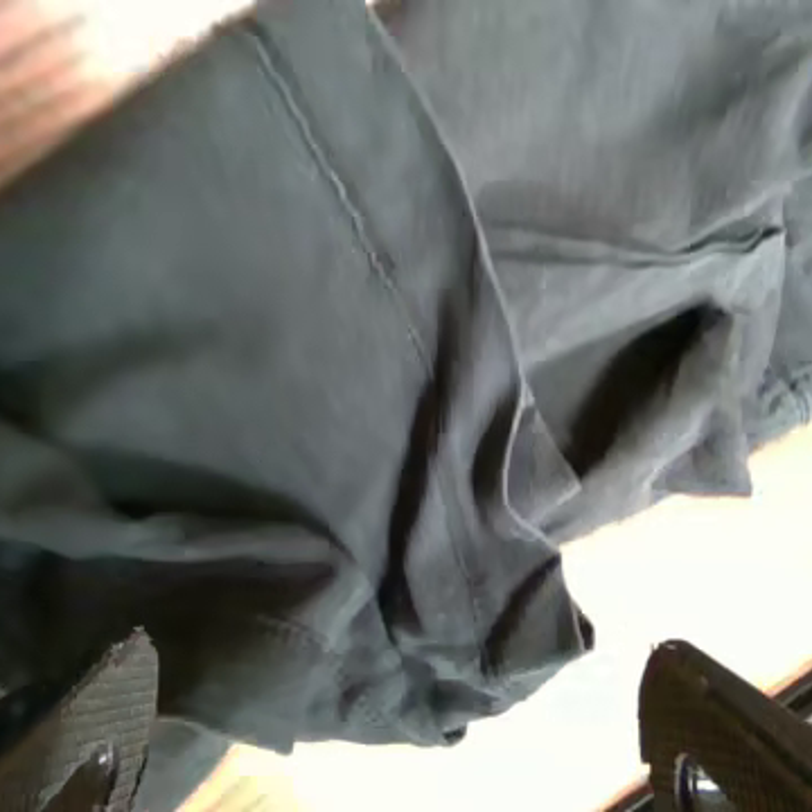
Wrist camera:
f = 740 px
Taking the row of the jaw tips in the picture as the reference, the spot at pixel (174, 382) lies above it.
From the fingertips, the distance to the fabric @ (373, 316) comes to 7.6 centimetres.
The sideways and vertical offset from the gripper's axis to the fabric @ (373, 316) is 0.6 centimetres to the left and 2.3 centimetres up.
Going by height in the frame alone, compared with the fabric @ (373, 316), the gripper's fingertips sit lower.
